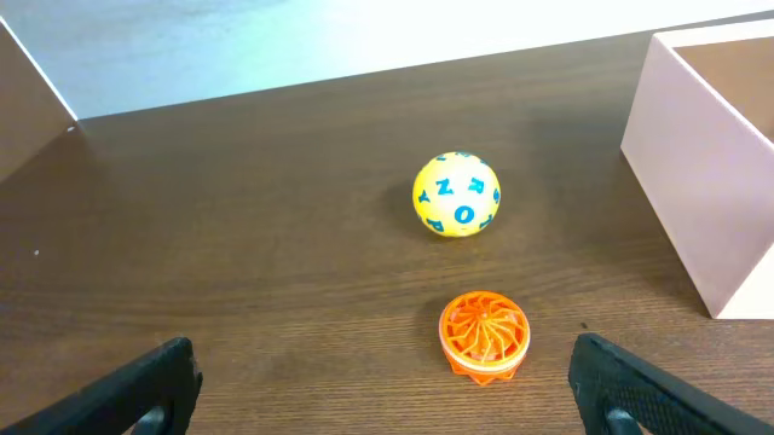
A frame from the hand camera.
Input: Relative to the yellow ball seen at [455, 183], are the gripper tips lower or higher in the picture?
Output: lower
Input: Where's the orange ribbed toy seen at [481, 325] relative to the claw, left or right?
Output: right
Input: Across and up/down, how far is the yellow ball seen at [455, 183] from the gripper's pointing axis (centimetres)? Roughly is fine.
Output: right: 5 centimetres and down: 3 centimetres
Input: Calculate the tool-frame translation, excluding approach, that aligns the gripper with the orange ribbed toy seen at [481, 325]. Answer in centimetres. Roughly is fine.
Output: right: 5 centimetres and down: 8 centimetres
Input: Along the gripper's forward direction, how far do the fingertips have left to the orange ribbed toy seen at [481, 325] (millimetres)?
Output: roughly 104 millimetres
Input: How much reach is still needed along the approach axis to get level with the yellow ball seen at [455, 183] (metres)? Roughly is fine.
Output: roughly 0.19 metres
